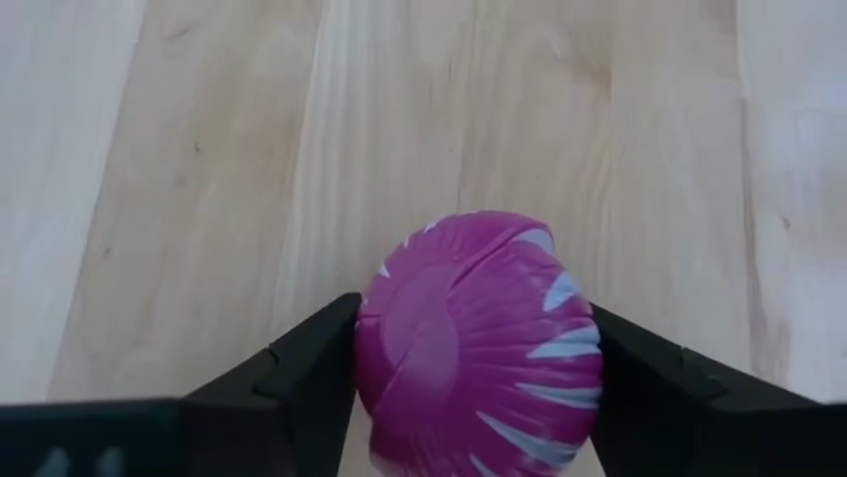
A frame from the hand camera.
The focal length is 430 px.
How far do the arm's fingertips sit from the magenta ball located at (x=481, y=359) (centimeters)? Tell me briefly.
3 centimeters, roughly.
